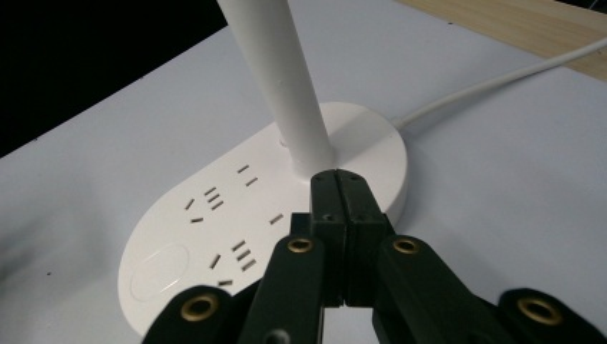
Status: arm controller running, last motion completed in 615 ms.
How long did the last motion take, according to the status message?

The last motion took 615 ms.

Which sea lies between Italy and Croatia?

The Adriatic Sea

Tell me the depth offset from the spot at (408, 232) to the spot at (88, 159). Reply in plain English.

About 11.8 centimetres further away.

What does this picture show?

A closed black gripper points at a white oval base with power sockets and an upright post, sitting on a pale surface.

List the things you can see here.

White lamp-like base with sockets, cord, black gripper, pale tabletop

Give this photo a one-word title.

Sockets

